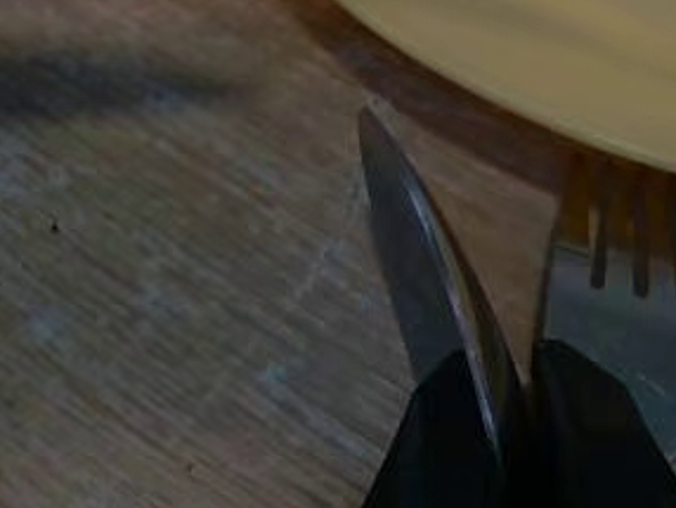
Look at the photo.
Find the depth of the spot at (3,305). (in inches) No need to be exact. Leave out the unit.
5
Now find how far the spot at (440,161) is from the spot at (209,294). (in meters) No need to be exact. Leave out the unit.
0.04
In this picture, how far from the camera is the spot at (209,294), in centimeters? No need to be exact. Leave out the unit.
13
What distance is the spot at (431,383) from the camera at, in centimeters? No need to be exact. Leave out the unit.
9
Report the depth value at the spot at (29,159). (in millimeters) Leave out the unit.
143
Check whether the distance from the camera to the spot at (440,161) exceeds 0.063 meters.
Yes.
